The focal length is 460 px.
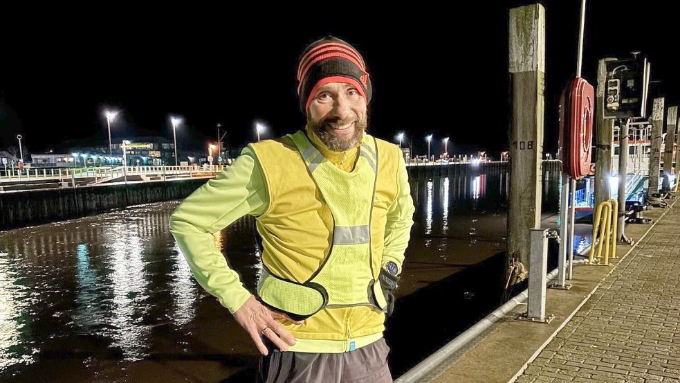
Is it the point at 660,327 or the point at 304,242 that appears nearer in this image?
the point at 304,242

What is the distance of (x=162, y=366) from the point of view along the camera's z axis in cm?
695

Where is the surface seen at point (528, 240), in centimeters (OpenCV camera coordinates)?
(272, 71, 660)

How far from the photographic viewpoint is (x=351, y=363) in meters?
1.85

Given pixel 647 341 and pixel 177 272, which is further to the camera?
pixel 177 272

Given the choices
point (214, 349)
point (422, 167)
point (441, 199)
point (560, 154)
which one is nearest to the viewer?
point (560, 154)

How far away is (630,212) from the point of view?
32.6ft

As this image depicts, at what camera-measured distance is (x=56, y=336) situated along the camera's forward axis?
806 centimetres

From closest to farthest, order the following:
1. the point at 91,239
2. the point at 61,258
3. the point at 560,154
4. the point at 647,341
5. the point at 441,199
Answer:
the point at 647,341
the point at 560,154
the point at 61,258
the point at 91,239
the point at 441,199

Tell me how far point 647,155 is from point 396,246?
29601 mm

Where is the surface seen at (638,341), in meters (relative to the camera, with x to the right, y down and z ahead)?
(3.13, 1.57, 4.81)

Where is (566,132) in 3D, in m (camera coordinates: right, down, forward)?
(2.94, -0.76, 5.96)

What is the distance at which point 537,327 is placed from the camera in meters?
5.16

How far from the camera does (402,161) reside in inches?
82.5

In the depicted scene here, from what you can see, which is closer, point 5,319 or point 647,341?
point 647,341

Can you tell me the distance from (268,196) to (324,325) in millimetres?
564

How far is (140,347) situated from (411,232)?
40.6 feet

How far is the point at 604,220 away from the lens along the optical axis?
8.32 m

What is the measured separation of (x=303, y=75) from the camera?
191 cm

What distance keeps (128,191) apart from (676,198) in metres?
30.7

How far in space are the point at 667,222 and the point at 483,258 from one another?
5.24 meters

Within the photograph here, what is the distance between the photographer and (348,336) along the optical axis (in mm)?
1855

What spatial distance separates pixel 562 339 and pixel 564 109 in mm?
2900
